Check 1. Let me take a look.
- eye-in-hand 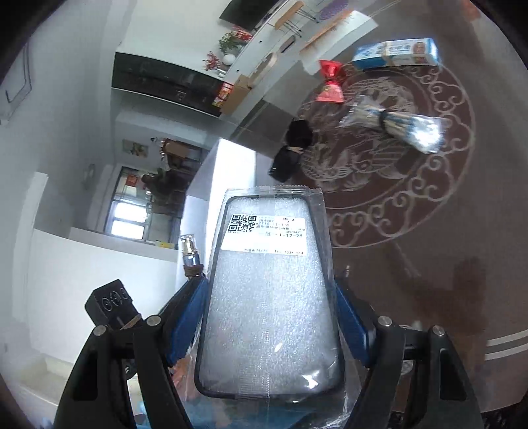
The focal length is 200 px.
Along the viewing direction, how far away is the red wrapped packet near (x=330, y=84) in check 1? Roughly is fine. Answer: roughly 26 cm
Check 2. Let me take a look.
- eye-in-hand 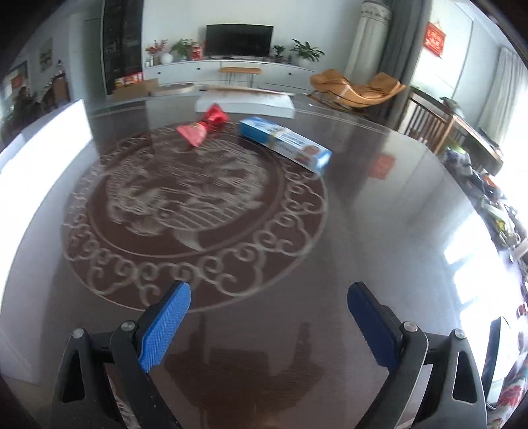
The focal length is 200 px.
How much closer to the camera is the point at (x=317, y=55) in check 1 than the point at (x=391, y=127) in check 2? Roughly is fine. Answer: 157 cm
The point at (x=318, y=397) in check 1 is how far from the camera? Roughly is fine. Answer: roughly 7 cm
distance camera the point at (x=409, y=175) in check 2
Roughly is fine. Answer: roughly 31 cm
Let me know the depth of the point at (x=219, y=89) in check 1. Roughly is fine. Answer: roughly 263 cm
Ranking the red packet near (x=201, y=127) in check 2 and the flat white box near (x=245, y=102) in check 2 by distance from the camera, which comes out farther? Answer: the flat white box
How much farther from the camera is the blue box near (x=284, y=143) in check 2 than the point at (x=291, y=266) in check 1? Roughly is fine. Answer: 14 cm
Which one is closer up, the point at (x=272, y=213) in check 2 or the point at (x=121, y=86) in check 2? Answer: the point at (x=272, y=213) in check 2
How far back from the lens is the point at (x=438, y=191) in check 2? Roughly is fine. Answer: roughly 30 cm
